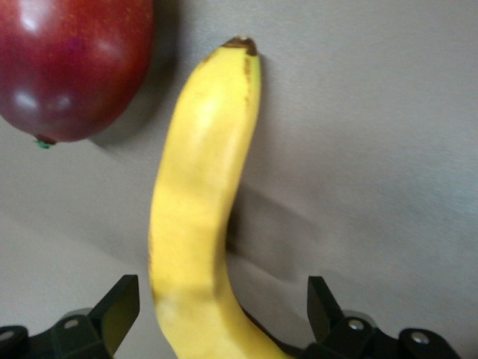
1. Interpolating halfway from the banana seen at (205, 324) toward the apple seen at (75, 56), is the new point to the right or left of where you started?
left
2. Suppose the planner mirrors the frame horizontally. Which side, right or left, holds the apple seen at (75, 56)?
right
